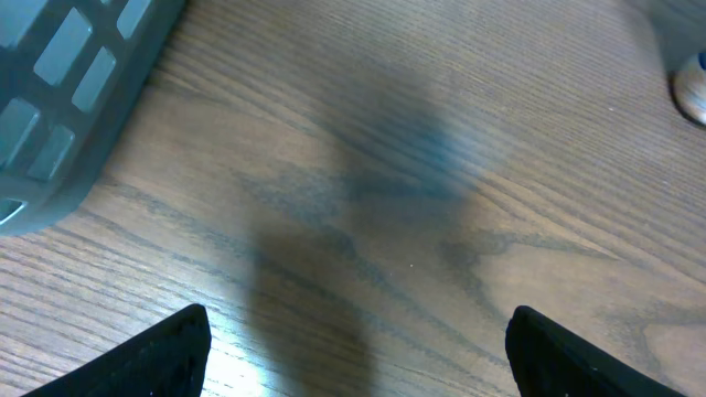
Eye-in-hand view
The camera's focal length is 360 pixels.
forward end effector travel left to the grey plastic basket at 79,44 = 7 centimetres
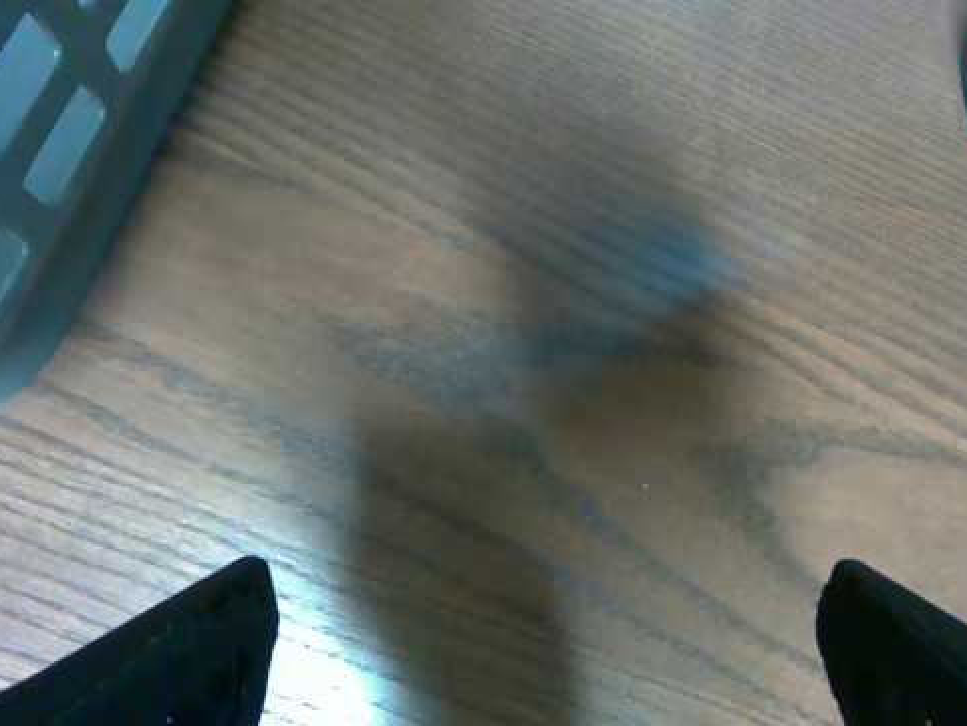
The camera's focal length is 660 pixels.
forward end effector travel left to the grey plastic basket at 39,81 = 7 centimetres
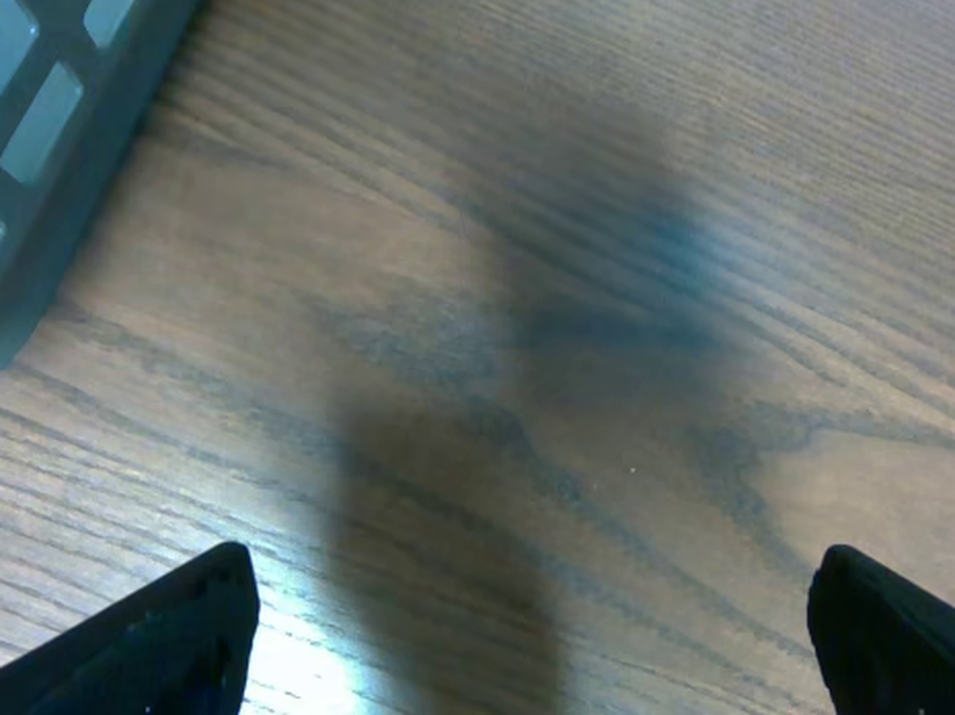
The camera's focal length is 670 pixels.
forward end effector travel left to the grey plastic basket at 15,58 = 7 centimetres
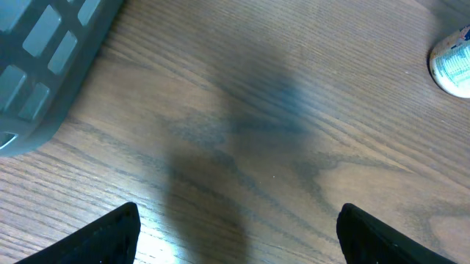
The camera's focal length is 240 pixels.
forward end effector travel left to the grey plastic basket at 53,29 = 7 centimetres
